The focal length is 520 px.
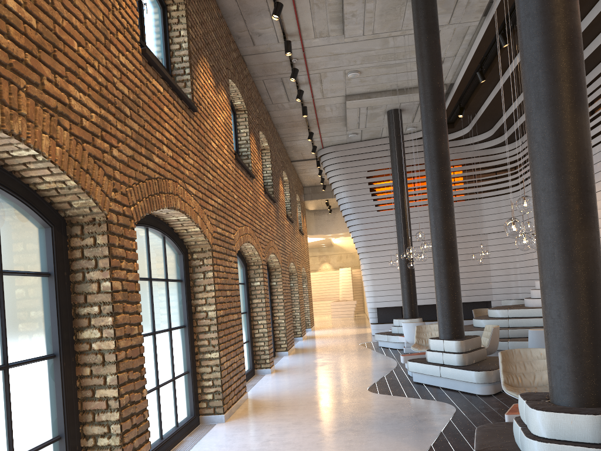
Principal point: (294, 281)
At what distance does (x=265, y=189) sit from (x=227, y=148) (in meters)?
3.36

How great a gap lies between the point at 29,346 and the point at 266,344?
7.13 meters

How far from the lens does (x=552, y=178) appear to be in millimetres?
3313

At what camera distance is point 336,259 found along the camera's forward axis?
122ft

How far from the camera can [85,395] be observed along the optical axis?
376 centimetres

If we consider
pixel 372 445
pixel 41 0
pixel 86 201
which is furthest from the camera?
pixel 372 445

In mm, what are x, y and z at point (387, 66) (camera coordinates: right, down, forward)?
(1933, -4495, 10802)

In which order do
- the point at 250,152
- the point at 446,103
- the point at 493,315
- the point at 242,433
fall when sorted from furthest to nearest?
the point at 446,103 → the point at 493,315 → the point at 250,152 → the point at 242,433

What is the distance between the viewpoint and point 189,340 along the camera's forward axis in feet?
21.1

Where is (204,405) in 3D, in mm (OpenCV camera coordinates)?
(-1142, 1573, 6570)

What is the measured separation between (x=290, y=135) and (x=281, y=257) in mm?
4010

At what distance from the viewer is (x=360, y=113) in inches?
518

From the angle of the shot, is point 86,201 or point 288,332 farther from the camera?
point 288,332

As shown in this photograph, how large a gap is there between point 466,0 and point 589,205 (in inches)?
255

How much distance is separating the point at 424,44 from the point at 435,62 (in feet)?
1.05

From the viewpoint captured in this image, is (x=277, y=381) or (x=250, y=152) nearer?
(x=277, y=381)

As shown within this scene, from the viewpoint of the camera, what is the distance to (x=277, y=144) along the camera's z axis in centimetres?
1450

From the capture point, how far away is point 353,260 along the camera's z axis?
3701 cm

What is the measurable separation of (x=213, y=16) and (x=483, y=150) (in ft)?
33.8

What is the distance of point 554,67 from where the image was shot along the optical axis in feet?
10.8

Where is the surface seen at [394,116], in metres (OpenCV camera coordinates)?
(2.53, -4.16, 13.06)

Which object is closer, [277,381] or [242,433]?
[242,433]

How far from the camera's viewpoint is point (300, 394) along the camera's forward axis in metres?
7.98
